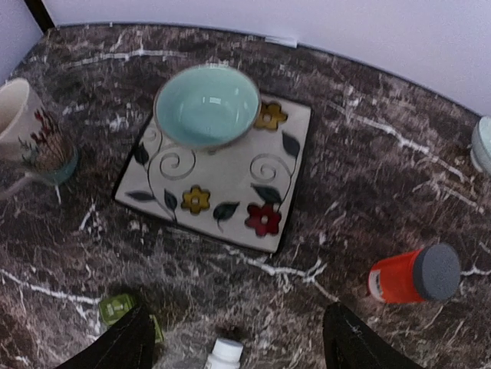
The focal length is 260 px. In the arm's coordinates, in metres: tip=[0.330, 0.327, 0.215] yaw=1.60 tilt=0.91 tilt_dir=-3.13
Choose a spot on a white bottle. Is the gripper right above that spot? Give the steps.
White bottle: at (225, 354)
Where the gripper would land: (235, 311)
Offset right in the image ≈ -0.009 m
Offset up in the image ≈ -0.044 m
Image right, in the arm's axes = (cos(yaw), sin(yaw)) = (cos(1.60), sin(1.60)) = (-0.029, 1.000)
Image up, in the arm's axes = (-sin(yaw), cos(yaw)) = (-1.000, -0.029)
Move = offset right × image right + offset up × image up = -0.009 × (-0.029, 1.000) + (-0.044) × (-1.000, -0.029) = (0.044, -0.008) m
Target = tip + move = (0.330, 0.327) + (0.044, -0.008) = (0.374, 0.319) m
Length of the move = √(0.044² + (-0.008)²) = 0.045 m
Lined up (within 0.02 m)? 0.045 ≥ 0.02, so no
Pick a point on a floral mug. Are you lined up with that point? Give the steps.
Floral mug: at (33, 142)
Where the gripper would land: (235, 311)
Offset right in the image ≈ -0.229 m
Offset up in the image ≈ 0.151 m
Image right, in the arm's axes = (cos(yaw), sin(yaw)) = (cos(1.60), sin(1.60)) = (-0.029, 1.000)
Image up, in the arm's axes = (-sin(yaw), cos(yaw)) = (-1.000, -0.029)
Move = offset right × image right + offset up × image up = -0.229 × (-0.029, 1.000) + 0.151 × (-1.000, -0.029) = (-0.144, -0.233) m
Target = tip + move = (0.330, 0.327) + (-0.144, -0.233) = (0.186, 0.094) m
Length of the move = √((-0.144)² + (-0.233)²) = 0.274 m
Lined up (within 0.02 m)? 0.274 ≥ 0.02, so no
